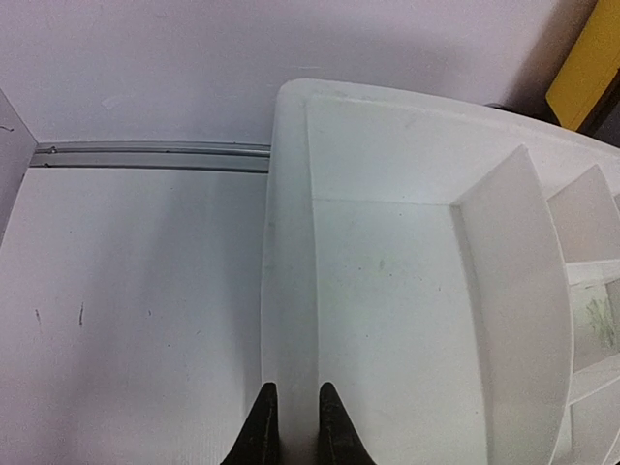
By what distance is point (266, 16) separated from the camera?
26.1cm

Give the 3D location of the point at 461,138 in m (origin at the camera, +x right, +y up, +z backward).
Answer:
(0.060, 0.034, -0.111)

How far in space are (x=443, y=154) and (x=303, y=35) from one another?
0.756 feet

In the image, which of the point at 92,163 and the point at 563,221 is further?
the point at 92,163

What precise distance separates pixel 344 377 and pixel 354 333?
18 mm

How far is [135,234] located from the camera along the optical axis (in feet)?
1.109

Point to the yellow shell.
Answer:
[587,58]

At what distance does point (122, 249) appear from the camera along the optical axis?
32.9 cm

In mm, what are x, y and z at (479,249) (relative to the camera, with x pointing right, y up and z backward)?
(80, -10, -136)

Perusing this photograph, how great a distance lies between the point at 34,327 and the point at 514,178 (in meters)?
0.439

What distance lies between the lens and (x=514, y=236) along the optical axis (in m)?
0.116

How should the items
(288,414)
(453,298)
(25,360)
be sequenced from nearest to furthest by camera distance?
(288,414)
(453,298)
(25,360)

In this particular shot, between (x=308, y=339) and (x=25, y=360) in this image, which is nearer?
(x=308, y=339)

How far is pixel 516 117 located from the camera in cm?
10.8

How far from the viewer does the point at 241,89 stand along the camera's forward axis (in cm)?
34.2

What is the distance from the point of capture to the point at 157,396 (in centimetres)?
27.4

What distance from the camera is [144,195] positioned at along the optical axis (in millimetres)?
359

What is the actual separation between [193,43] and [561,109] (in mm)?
396
